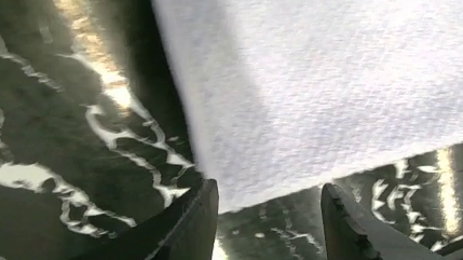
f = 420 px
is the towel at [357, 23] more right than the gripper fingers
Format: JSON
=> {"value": true}
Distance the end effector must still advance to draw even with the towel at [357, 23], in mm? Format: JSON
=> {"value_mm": 77}
